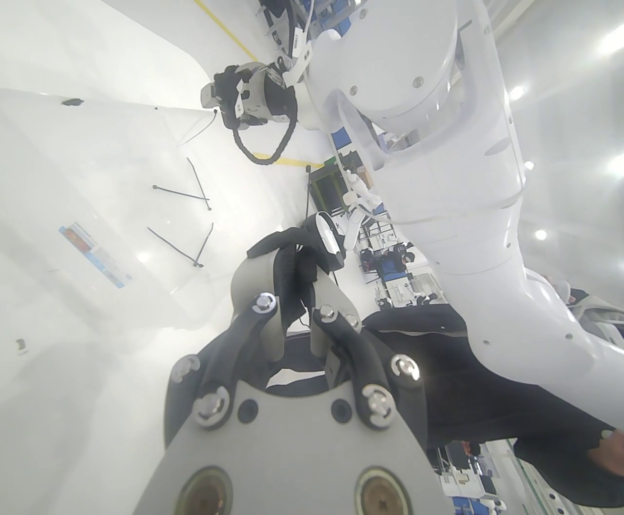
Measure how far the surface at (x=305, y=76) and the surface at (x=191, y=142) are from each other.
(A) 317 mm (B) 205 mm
A
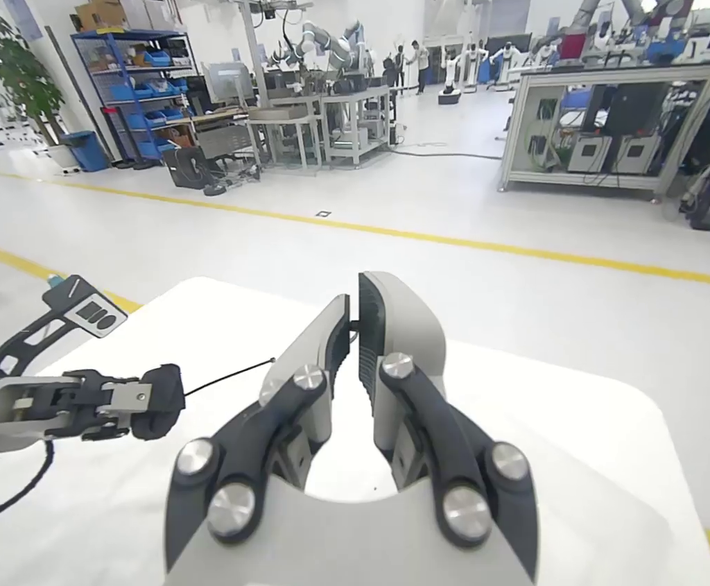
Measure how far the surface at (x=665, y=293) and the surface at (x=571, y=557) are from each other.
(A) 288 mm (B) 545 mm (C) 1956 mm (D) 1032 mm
C
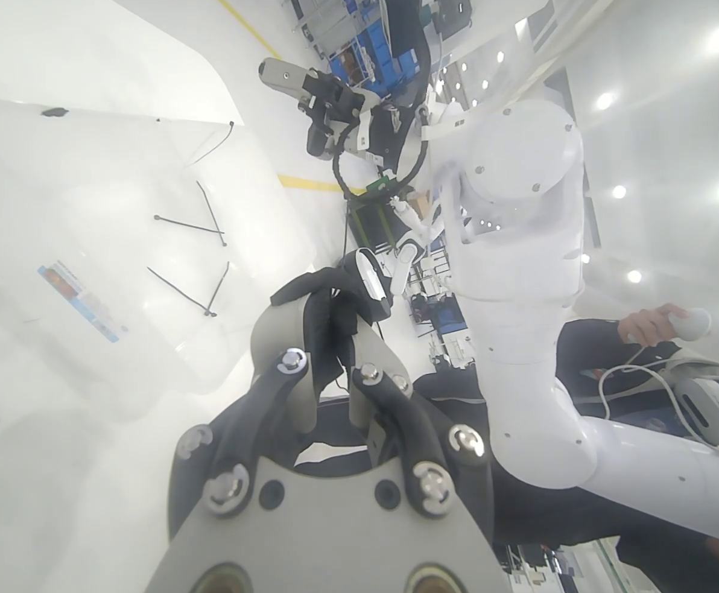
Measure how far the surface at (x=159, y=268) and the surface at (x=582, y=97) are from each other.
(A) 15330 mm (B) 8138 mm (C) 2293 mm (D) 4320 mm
B
